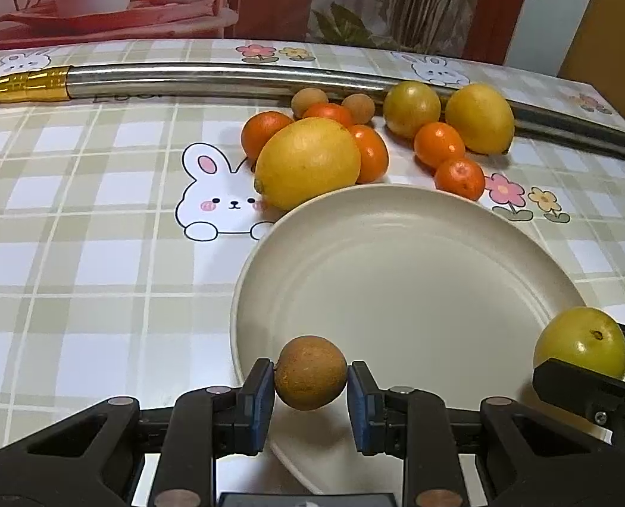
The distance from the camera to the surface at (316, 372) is 13.3 cm.
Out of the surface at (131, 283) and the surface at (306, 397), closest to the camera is the surface at (306, 397).
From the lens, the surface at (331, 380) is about 13.4 cm away.
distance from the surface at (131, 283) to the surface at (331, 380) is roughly 12.8 cm
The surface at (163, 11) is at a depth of 54.5 cm.
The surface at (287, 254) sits 21.8 cm from the camera.
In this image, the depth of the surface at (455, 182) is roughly 27.2 cm.
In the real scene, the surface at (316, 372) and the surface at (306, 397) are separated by 0.9 cm, point to point.
